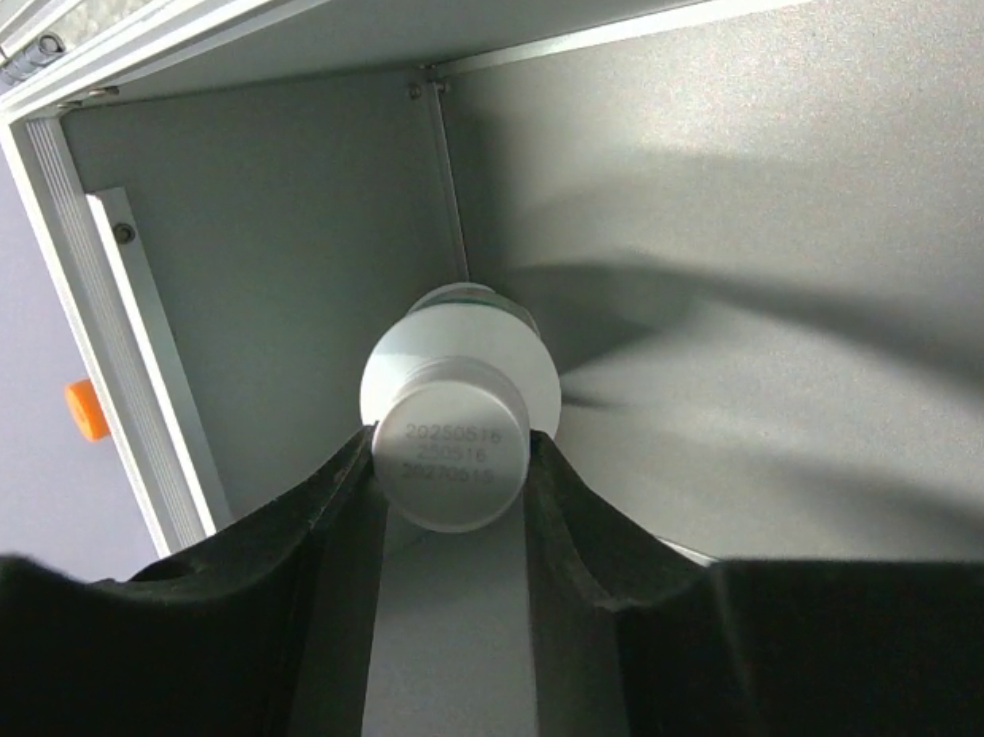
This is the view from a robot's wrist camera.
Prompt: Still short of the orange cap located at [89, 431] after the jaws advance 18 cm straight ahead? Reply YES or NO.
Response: NO

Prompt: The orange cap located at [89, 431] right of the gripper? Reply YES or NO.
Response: NO

